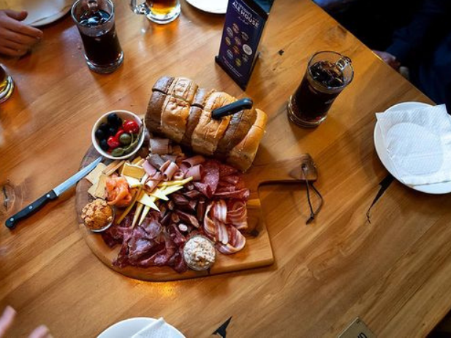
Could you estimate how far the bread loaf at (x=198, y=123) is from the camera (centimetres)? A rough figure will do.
Maybe 88cm.
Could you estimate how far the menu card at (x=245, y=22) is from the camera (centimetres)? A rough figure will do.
Maybe 89cm.
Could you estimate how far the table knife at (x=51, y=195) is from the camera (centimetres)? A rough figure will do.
Maybe 89cm.
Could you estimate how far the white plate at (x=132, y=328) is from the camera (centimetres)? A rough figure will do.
Maybe 78cm.
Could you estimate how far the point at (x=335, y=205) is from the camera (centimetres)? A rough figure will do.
Maybe 90cm.
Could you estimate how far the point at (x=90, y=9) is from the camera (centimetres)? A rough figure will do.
Maybe 98cm.
